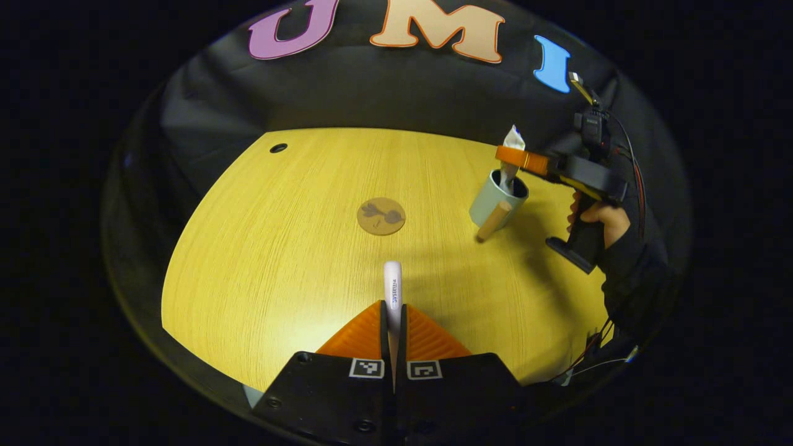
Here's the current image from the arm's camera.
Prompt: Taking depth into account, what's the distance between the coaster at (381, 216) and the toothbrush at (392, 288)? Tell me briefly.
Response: Straight line: 19.6 cm.

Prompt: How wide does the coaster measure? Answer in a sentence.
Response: I'd estimate 8.1 cm.

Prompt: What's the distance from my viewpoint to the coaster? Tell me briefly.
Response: 32.3 cm or so.

